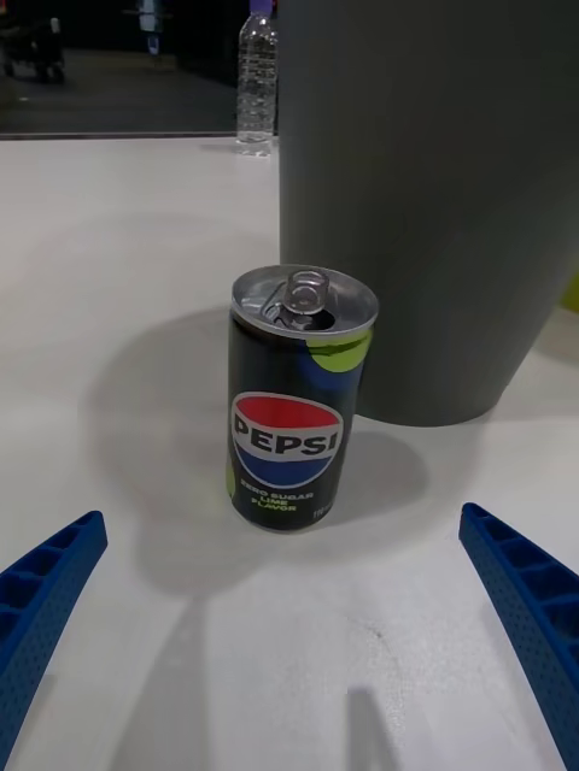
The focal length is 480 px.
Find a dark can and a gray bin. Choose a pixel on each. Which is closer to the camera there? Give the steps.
Dark can: at (296, 354), depth ≈ 15.1 cm
Gray bin: at (452, 166), depth ≈ 18.2 cm
Comparison: 15.1 < 18.2
Closer to the camera: dark can
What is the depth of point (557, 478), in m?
0.249
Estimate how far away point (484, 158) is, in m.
0.178
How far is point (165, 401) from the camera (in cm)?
27.0
